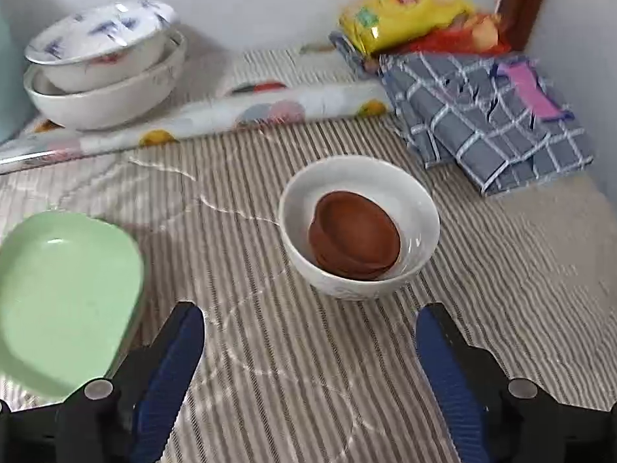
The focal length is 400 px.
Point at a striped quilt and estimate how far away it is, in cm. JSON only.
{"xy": [317, 407], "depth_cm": 25.7}
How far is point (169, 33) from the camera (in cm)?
42.9
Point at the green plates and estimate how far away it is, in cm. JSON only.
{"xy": [55, 299], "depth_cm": 26.7}
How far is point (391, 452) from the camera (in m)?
0.238
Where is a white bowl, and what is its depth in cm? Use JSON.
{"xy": [412, 220], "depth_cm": 31.9}
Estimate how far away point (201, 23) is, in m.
0.510
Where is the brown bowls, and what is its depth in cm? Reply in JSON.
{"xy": [356, 237], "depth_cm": 30.2}
